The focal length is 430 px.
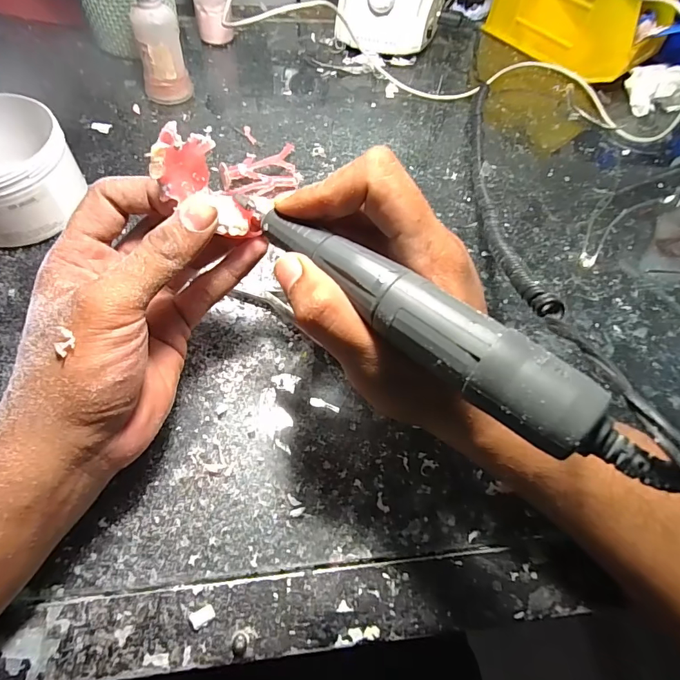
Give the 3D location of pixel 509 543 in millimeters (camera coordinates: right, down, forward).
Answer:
(90, 108, 242)

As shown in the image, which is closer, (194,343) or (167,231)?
(167,231)

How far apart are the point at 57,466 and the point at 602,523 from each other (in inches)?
8.95

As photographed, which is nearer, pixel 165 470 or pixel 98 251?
pixel 98 251

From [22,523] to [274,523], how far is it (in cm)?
11.2

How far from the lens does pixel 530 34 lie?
484mm

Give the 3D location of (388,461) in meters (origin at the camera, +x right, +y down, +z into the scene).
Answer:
(0.027, 0.069, 0.253)

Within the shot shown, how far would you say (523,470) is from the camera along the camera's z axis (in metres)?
0.198

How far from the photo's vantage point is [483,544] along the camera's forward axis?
0.240 meters

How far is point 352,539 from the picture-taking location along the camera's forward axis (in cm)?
23.2

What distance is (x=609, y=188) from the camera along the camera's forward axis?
39.3 centimetres

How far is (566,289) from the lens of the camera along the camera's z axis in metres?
0.331

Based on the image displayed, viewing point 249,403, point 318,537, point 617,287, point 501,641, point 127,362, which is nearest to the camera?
point 127,362

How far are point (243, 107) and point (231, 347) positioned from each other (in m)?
0.262

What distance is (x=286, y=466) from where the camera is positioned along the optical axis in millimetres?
245

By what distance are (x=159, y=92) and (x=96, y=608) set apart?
0.404m

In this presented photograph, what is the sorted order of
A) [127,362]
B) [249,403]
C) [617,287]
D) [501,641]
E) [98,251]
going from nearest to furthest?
[127,362] < [98,251] < [249,403] < [617,287] < [501,641]

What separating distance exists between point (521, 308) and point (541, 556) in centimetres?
15.9

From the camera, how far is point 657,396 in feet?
0.965

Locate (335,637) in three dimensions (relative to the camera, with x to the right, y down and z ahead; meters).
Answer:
(-0.003, 0.140, 0.213)

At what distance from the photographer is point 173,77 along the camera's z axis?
375mm

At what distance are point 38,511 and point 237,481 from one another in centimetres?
9.2

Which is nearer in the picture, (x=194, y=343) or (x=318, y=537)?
(x=318, y=537)
